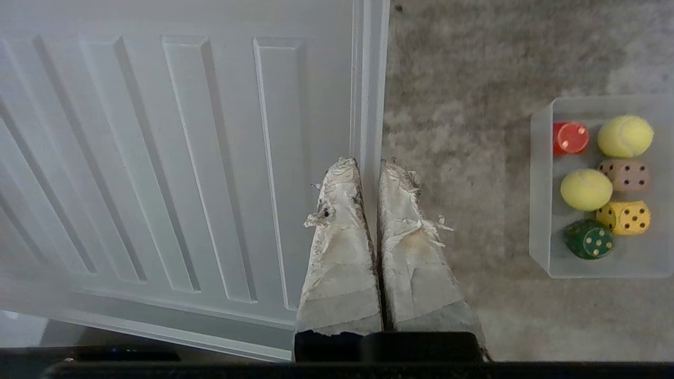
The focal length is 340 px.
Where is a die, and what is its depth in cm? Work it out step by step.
Position in the image: (626, 175)
Edges: (624, 159), (624, 191)
Size in the image = 191 - 159 = 32 px
Physical size ≈ 4.8 cm
Depth = focal length × physical size / size in the image = 340 × 4.8 / 32 = 51.0 cm
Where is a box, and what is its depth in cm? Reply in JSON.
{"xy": [542, 210], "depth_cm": 52.1}
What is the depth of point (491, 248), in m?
0.581
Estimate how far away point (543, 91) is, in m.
0.559
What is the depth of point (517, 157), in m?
0.567
